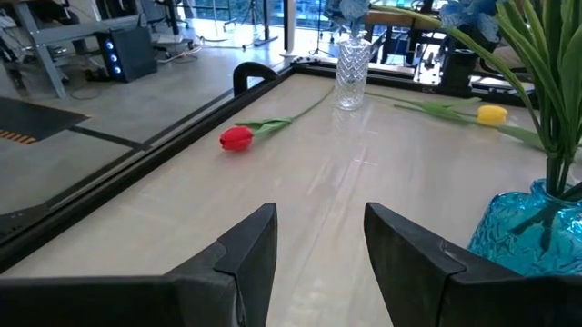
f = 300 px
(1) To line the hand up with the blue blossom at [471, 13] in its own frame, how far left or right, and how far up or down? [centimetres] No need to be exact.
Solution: right by 10, up by 8
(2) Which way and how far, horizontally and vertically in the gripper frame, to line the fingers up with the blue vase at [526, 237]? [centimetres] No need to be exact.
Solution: right by 15, down by 6
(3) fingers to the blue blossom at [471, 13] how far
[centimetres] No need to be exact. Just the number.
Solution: 16
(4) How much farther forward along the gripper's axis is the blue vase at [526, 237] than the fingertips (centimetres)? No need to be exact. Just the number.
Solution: 8
